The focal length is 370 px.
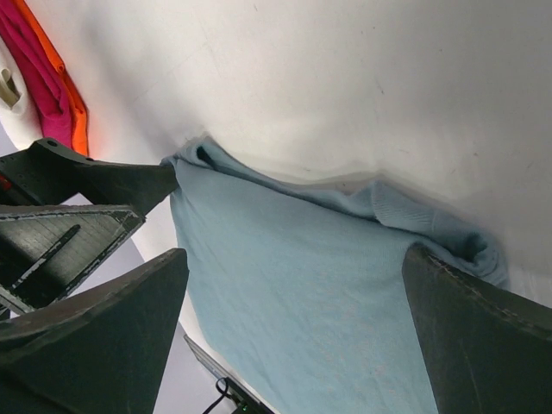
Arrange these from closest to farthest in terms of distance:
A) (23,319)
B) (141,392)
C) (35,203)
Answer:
(23,319) → (141,392) → (35,203)

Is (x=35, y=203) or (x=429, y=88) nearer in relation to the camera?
(x=429, y=88)

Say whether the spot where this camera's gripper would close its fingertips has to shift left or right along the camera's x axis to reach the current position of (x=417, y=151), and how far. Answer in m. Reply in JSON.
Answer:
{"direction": "right", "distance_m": 0.043}

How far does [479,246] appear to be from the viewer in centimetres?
12.6

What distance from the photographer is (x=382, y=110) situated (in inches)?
5.24

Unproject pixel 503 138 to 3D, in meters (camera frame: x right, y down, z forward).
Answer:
(0.067, -0.020, 0.105)

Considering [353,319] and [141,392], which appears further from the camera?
[353,319]

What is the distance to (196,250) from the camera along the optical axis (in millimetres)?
358

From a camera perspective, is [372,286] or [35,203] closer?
[372,286]

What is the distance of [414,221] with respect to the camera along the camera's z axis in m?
0.14

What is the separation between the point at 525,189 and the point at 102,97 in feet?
1.34

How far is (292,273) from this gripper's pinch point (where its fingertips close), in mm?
93

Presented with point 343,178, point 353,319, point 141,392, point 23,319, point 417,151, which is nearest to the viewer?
point 23,319

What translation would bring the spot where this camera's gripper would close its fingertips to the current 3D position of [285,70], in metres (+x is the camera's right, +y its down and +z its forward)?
(-0.003, -0.076, 0.013)

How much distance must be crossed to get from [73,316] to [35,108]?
500mm

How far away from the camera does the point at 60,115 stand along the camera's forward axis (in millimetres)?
472

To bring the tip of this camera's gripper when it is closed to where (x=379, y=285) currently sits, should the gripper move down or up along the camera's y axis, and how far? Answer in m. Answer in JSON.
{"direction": "down", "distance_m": 0.022}

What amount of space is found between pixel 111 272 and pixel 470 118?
0.80 m

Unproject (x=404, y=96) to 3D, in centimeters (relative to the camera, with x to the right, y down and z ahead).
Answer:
(4.3, -3.8, 12.3)

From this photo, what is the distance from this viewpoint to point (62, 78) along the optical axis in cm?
47.0

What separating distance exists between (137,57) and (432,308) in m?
0.27

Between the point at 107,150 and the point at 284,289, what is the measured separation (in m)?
0.35

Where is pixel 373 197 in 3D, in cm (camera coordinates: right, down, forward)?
(4.1, -0.5, 15.5)

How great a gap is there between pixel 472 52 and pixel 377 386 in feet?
0.62

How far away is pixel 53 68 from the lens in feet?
1.52

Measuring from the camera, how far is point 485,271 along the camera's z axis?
0.413 ft

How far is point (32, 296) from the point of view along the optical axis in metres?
0.23
